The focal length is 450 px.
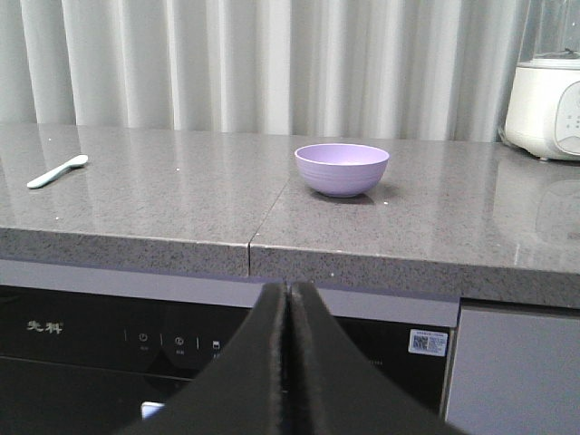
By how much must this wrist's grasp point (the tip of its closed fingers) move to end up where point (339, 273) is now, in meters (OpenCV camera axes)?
(0.053, 0.044, 0.354)

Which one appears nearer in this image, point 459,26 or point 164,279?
point 164,279

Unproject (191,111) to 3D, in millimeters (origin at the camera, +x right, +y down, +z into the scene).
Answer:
(-246, -232, 1136)

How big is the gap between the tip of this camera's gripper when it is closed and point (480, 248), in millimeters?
411

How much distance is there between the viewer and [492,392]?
0.498 metres

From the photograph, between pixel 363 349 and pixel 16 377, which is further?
pixel 16 377

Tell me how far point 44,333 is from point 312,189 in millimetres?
407

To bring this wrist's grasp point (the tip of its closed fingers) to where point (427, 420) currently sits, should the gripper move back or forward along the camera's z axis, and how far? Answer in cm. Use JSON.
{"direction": "back", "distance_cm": 5.8}

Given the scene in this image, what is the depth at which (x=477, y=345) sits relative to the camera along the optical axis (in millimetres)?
482

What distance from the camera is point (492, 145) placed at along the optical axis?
3.222 feet

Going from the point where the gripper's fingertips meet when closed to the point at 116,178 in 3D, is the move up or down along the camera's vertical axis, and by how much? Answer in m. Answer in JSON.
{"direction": "up", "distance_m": 0.071}

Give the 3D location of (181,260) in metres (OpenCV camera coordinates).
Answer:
(-0.120, 0.064, 0.502)

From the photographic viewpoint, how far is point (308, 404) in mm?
72

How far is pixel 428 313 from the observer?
0.484 m

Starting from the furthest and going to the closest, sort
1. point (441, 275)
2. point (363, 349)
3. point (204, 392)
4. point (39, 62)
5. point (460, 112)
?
point (39, 62), point (460, 112), point (363, 349), point (441, 275), point (204, 392)

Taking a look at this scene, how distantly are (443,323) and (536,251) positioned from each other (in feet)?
0.400

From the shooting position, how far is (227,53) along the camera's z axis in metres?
1.054

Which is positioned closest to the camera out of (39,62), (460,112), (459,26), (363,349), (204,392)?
(204,392)

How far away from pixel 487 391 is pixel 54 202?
586 mm

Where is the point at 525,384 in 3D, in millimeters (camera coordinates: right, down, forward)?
(253, 195, 486)

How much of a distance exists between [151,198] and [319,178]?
233 mm

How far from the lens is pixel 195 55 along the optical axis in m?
1.097

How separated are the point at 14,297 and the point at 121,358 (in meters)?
0.156

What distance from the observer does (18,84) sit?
3.980ft

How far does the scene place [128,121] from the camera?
115.6 cm

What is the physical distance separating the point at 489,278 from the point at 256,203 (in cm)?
30.1
